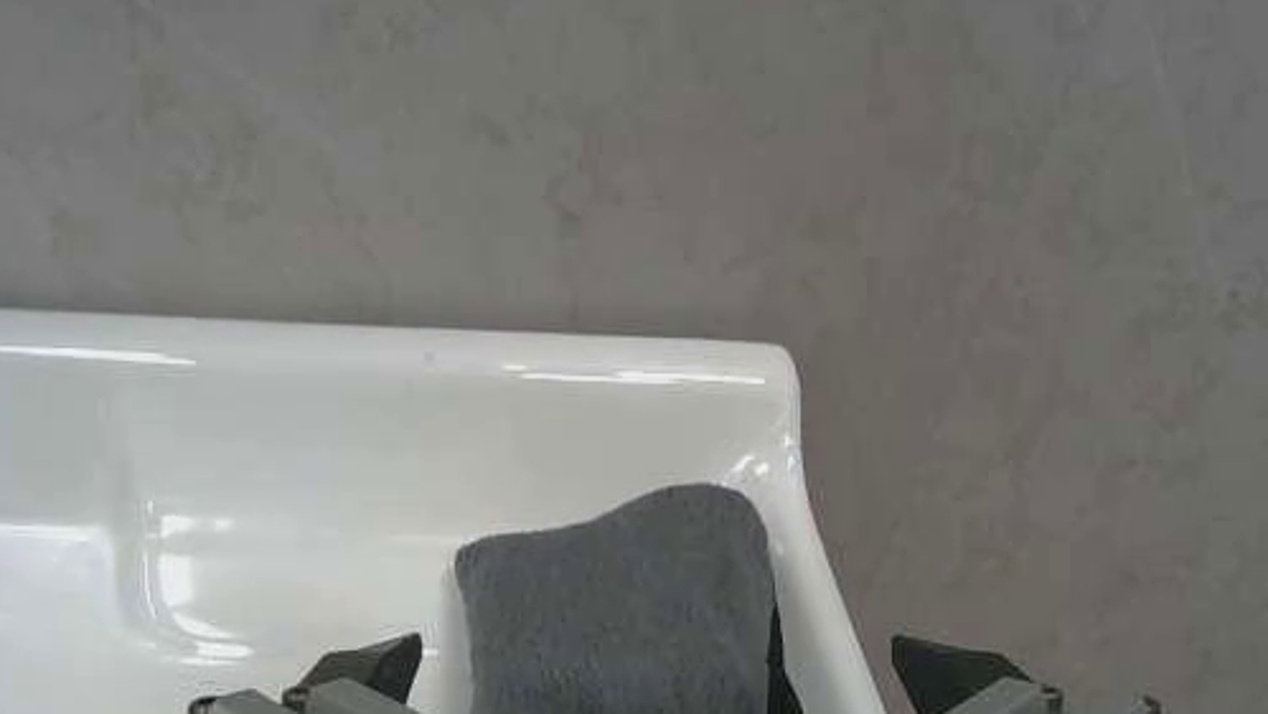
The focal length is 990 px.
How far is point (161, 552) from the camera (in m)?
0.32
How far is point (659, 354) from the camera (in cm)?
34.2
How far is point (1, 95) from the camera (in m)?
0.27
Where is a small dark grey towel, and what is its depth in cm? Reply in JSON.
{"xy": [618, 623], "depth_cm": 26.2}
